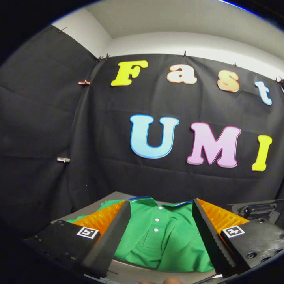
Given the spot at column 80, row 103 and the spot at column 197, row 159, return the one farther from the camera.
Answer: spot at column 80, row 103
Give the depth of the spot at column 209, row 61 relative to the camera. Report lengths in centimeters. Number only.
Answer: 96.6
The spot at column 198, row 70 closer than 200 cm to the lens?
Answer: Yep.
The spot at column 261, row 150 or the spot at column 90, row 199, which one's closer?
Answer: spot at column 261, row 150
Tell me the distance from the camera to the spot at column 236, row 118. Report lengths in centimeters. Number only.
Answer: 86.4
